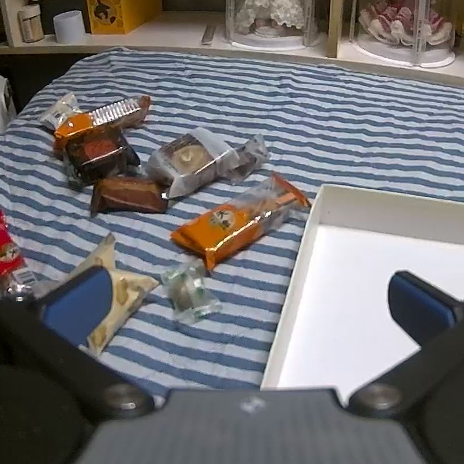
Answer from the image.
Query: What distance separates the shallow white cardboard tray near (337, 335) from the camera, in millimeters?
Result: It's roughly 338mm from the lens.
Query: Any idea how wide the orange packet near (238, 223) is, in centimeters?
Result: Probably around 4.5cm.
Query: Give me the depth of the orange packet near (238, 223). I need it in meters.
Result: Around 0.408m.
